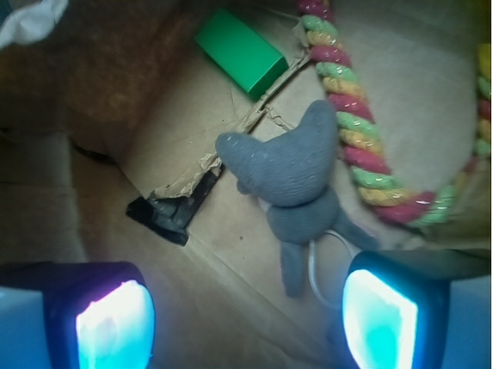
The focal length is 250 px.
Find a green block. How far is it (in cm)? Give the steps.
Pixel: (254, 63)
Edges: (223, 69), (258, 34)
Apparent size = √((258 - 223)² + (69 - 34)²) = 49 px
Actual size ≈ 2.9 cm
Depth = focal length · actual size / apparent size = 250 · 2.9 / 49 = 14.8 cm
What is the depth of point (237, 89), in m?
0.17
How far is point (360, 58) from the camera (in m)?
0.14
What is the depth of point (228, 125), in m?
0.17
